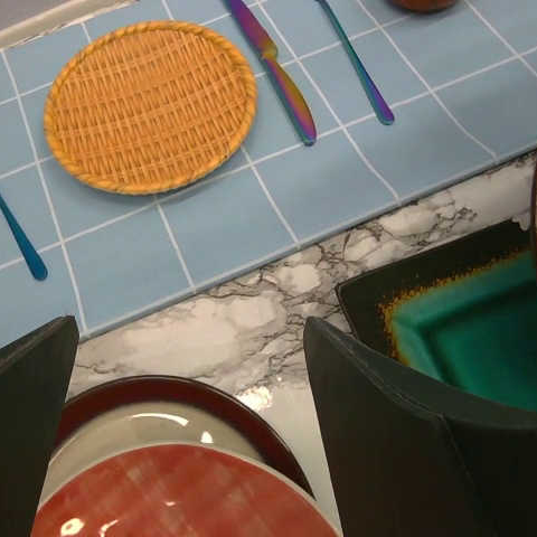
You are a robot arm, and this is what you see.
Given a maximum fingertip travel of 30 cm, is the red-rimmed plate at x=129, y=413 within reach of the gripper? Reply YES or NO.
YES.
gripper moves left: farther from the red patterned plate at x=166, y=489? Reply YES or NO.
NO.
